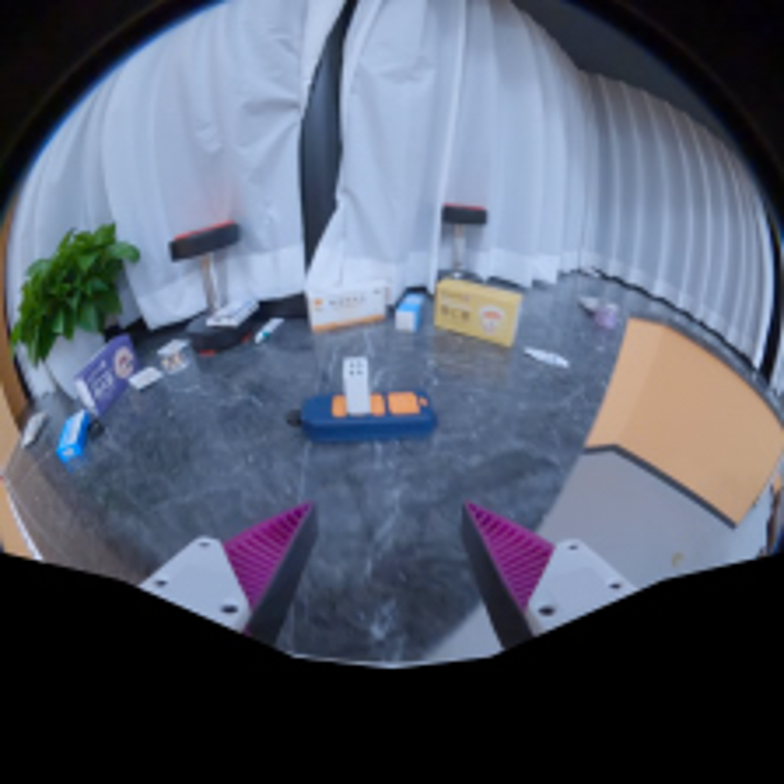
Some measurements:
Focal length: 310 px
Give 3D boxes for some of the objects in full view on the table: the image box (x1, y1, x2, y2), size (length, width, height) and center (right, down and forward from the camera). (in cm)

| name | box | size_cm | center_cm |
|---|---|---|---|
| blue power strip | [301, 392, 438, 441] | [16.6, 4.7, 3.5] | [-3.0, 3.6, 38.7] |

